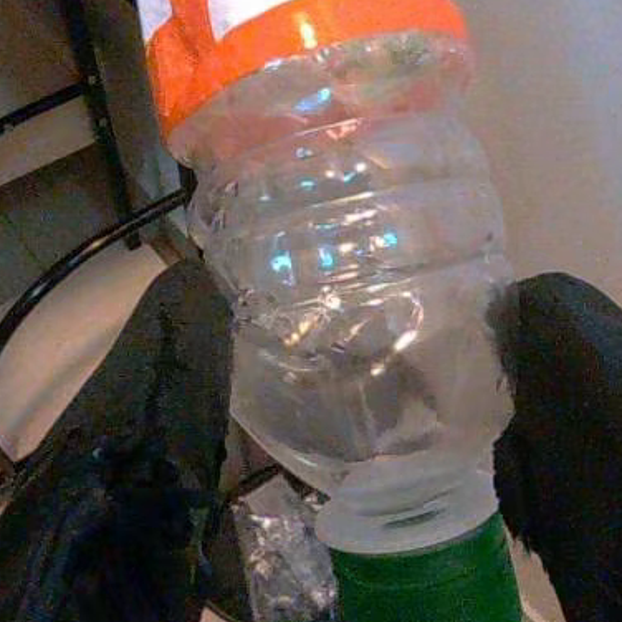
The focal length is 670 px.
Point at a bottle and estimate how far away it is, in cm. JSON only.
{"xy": [344, 212], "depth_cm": 8.7}
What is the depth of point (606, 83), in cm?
32.1
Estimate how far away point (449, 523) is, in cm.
9.3
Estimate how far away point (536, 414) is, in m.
0.082
